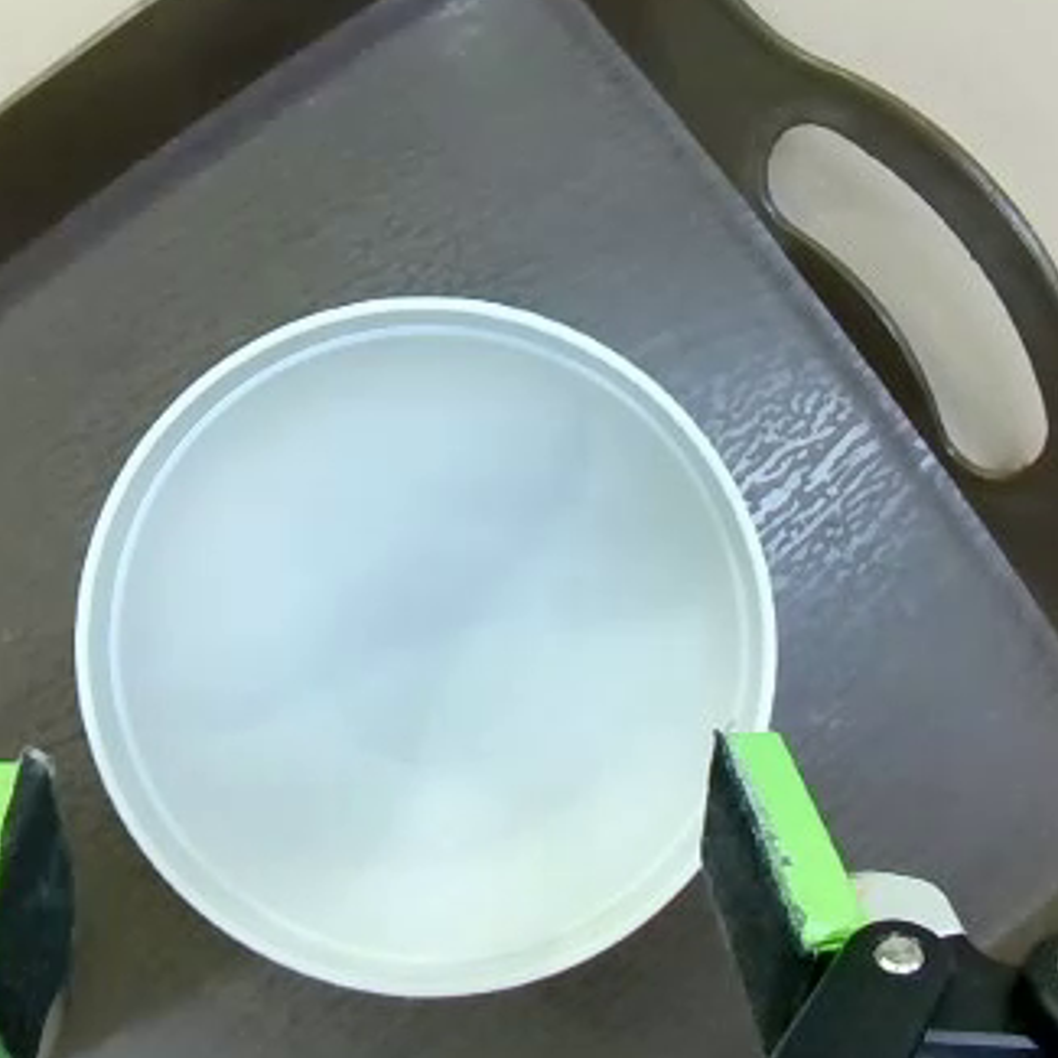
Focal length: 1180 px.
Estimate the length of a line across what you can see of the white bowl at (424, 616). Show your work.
Physical size ≈ 11.3 cm
Edges: (262, 955), (578, 335)
Size in pixels = √((578 - 262)² + (955 - 335)²) = 696 px
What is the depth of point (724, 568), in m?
0.187
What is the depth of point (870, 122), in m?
0.219
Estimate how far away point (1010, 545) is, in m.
0.232
